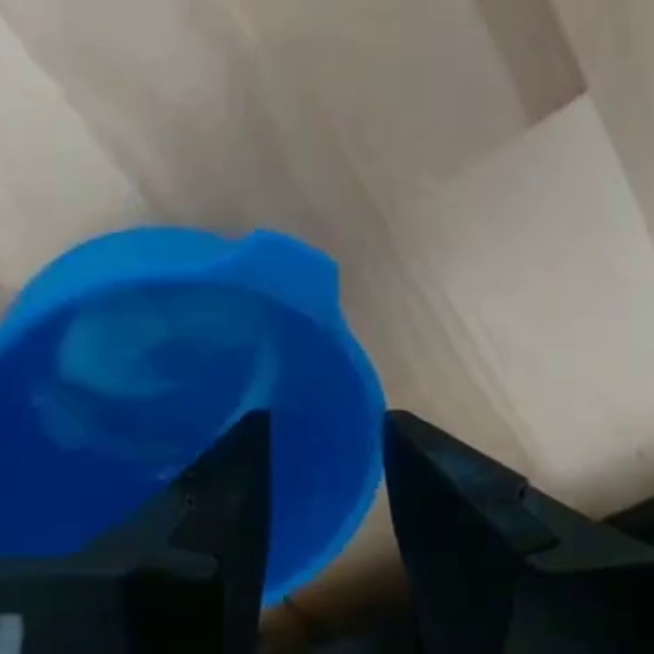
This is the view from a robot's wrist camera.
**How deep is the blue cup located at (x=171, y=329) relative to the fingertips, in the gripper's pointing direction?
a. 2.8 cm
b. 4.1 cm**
b

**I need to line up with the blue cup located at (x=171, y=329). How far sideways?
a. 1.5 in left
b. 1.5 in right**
a

